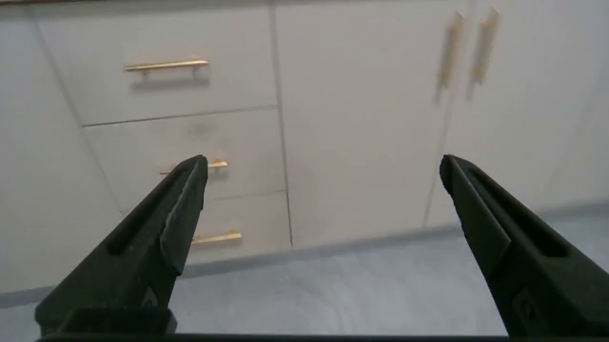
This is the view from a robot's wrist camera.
- pixel (96, 294)-to-pixel (292, 35) depth gap: 0.557 m
- pixel (47, 77)-to-pixel (601, 161) depth gap: 0.471 m
- pixel (190, 326)-to-pixel (373, 229) depth gap: 0.208 m
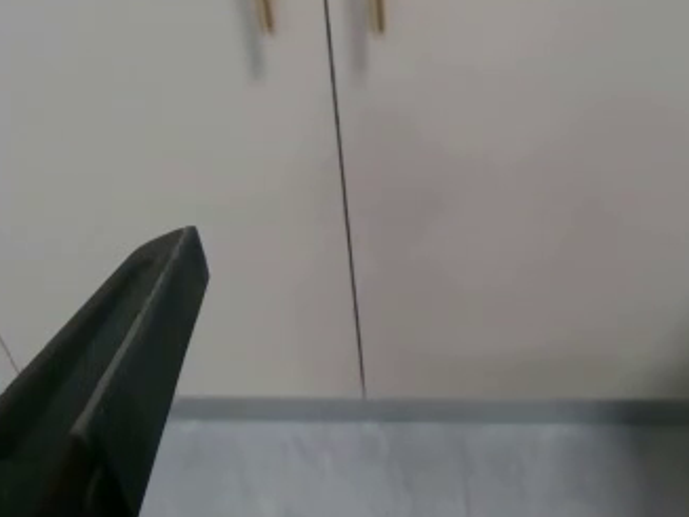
- pixel (64, 159)-to-pixel (485, 412) depth gap: 0.277 m
- pixel (595, 51)-to-pixel (296, 494) depth gap: 0.339 m
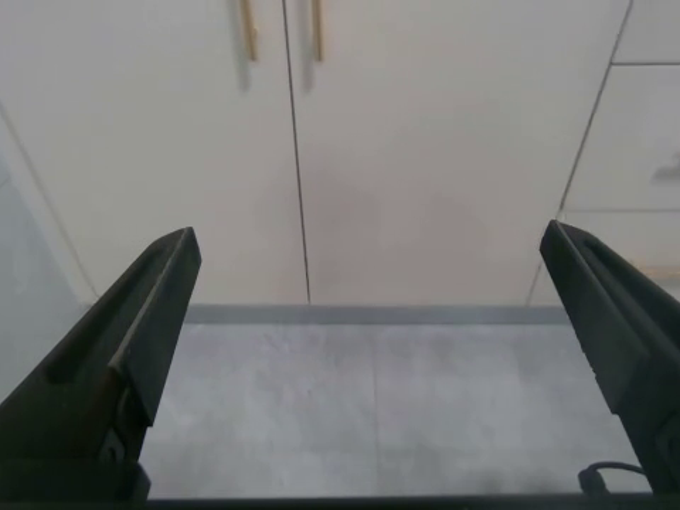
- pixel (468, 55)-to-pixel (473, 316) depth gap: 0.391 m
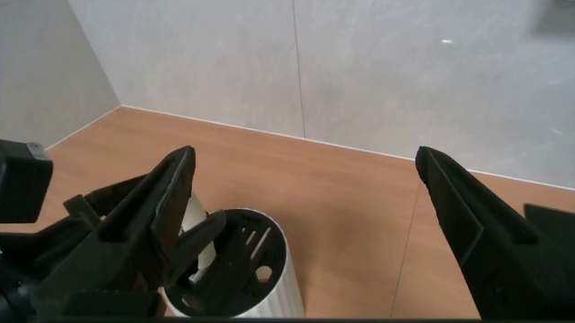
- pixel (439, 110)-to-pixel (95, 174) depth gap: 0.200 m
